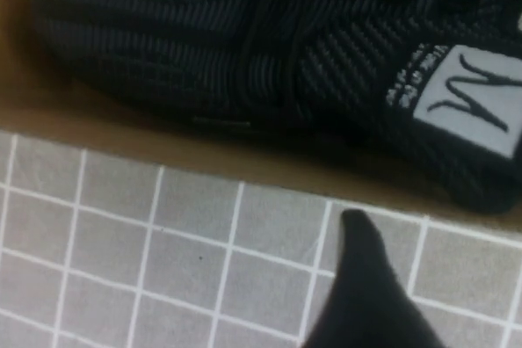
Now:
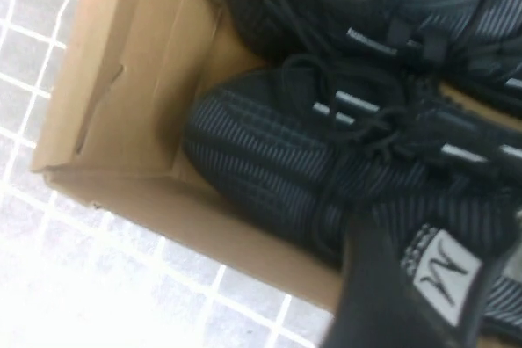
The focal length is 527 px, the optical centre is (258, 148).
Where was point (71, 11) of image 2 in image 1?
out of view
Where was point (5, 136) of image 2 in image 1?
out of view
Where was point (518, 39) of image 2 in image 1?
out of view
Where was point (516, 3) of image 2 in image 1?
out of view
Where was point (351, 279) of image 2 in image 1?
on the gripper
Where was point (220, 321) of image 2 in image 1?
[164, 253]
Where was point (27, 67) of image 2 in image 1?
out of view
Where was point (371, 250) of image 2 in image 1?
on the gripper
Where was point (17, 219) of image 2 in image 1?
out of view
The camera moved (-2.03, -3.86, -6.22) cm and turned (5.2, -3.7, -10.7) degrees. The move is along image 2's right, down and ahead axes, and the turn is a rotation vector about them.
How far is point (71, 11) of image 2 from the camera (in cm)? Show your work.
Match in image 1: out of view, so can't triangulate
Depth by eye ≈ 41.2 cm
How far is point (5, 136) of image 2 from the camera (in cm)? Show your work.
Match in image 1: out of view, so can't triangulate
Depth by eye ≈ 42.2 cm
